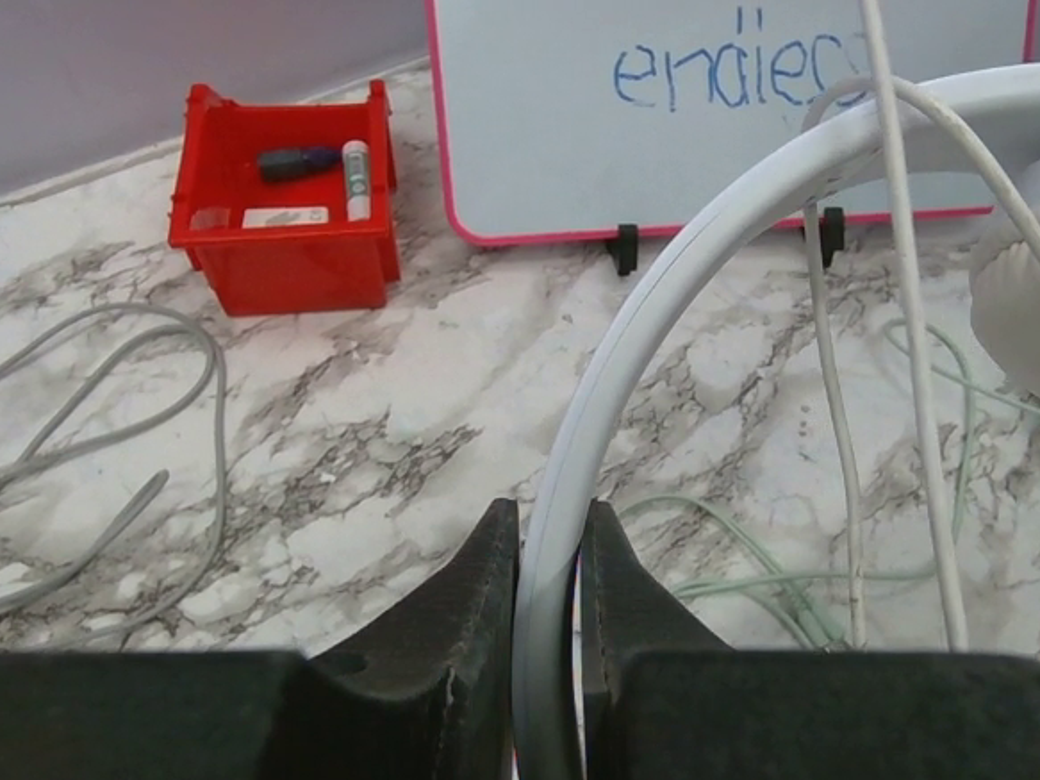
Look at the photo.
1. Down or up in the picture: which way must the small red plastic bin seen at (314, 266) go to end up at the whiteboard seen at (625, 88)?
up
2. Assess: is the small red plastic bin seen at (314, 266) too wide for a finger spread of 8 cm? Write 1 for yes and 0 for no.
1
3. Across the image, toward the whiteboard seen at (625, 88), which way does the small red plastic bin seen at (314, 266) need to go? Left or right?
right
